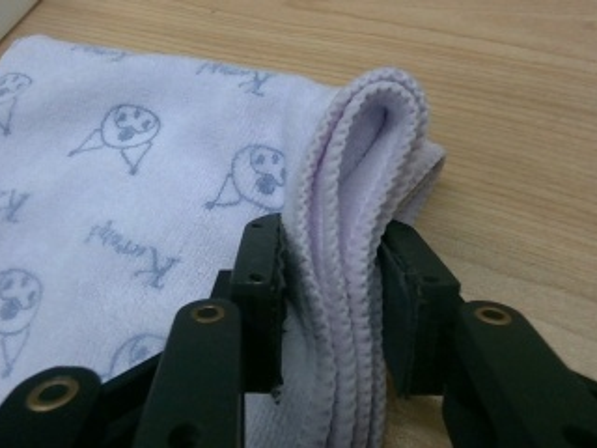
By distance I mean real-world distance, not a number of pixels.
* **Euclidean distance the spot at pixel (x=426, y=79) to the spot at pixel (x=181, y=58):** 8.3 centimetres
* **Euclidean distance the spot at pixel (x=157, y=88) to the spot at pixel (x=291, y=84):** 4.9 centimetres
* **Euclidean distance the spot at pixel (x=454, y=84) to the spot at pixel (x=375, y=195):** 7.8 centimetres
